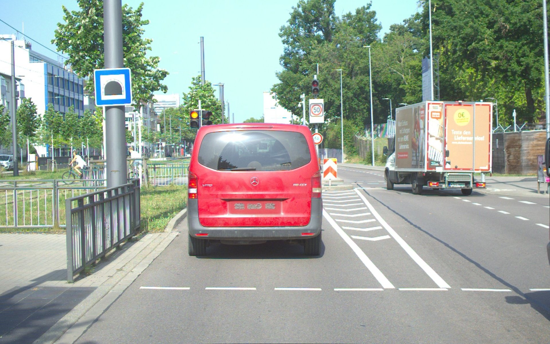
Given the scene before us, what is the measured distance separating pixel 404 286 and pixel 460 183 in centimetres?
2080

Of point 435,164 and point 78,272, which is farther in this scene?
point 435,164

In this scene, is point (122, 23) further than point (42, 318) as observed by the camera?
Yes

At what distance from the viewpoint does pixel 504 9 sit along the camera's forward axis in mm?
63613

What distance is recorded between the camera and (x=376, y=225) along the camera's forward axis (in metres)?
19.4

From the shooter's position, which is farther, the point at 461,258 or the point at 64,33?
the point at 64,33

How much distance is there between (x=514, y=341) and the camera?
315 inches

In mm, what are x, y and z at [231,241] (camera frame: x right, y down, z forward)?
(-538, 933, 12699)

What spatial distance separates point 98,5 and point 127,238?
12.4 meters

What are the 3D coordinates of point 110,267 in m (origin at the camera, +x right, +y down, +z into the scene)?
(-2.07, 1.25, 12.48)

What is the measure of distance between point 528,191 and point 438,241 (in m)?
19.2

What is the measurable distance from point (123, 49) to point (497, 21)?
137 feet

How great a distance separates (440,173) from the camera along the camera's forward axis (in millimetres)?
32488

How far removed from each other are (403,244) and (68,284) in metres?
6.26

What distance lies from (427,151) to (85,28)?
1201cm

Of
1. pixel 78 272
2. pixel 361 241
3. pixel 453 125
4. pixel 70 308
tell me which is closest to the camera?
pixel 70 308

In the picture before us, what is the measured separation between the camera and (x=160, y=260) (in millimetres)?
13249

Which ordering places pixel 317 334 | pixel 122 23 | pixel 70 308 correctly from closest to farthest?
1. pixel 317 334
2. pixel 70 308
3. pixel 122 23

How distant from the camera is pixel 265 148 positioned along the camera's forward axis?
1277 cm

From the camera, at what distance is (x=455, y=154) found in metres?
30.8

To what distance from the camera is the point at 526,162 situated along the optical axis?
45.5m

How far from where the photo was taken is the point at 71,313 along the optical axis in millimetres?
8943

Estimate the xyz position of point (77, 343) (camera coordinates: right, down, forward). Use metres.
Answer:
(-1.55, 1.38, 7.78)
